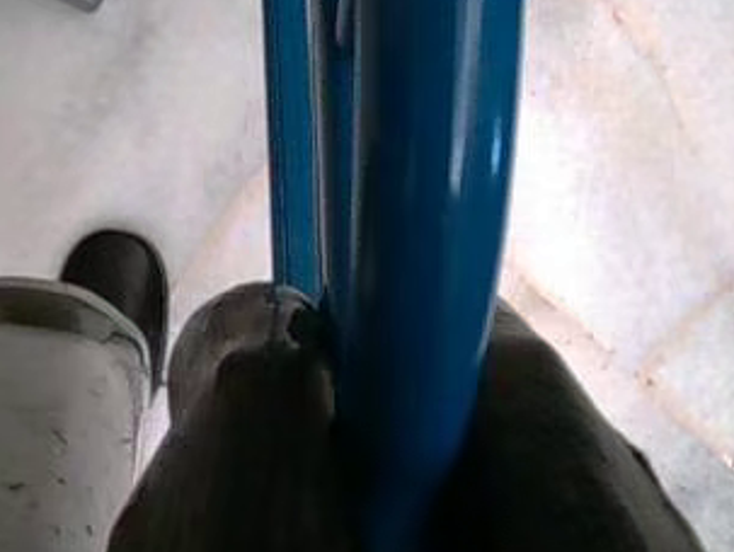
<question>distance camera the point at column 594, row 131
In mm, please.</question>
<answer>640</answer>
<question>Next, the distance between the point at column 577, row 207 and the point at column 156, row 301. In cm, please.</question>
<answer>27.0</answer>
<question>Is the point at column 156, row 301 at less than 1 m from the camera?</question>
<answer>Yes.</answer>
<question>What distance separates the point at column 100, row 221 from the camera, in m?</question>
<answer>0.583</answer>
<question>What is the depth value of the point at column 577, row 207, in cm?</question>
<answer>64.2</answer>
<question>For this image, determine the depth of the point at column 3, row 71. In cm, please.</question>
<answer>56.9</answer>
